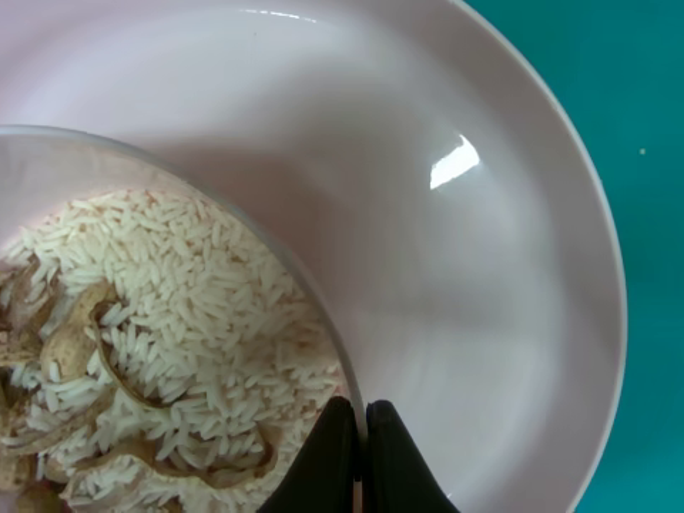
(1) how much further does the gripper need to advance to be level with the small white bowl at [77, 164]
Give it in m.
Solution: Roughly 0.036 m ahead of the tips.
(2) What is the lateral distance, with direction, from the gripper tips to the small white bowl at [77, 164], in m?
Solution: 0.066 m left, roughly.
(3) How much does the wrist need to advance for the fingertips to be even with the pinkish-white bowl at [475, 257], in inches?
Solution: 1.5 in ahead.
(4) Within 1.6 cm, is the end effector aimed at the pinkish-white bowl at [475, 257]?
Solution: no
